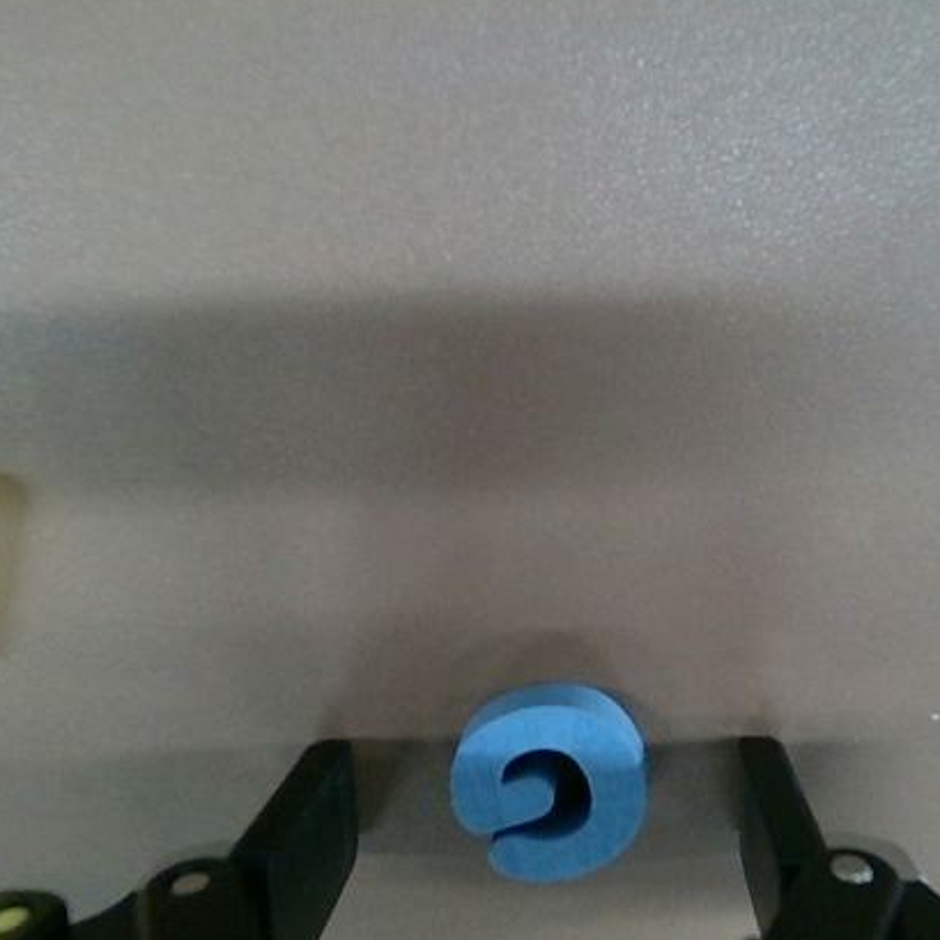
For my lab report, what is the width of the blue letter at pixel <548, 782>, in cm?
3.1 cm
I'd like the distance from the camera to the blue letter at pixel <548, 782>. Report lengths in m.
0.143 m
